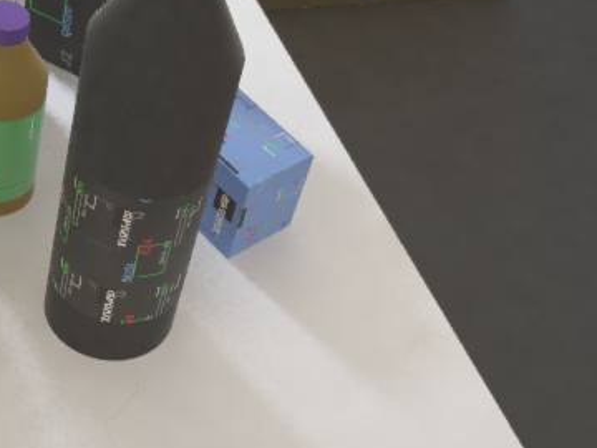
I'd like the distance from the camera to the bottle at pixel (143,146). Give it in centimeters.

approximately 67.6 centimetres

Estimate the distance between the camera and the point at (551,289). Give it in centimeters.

approximately 205.4 centimetres

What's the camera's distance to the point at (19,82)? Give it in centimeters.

approximately 79.8 centimetres

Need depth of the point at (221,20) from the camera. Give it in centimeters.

approximately 65.4 centimetres

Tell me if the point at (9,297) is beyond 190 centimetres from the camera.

nope

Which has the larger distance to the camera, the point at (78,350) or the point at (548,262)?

the point at (548,262)

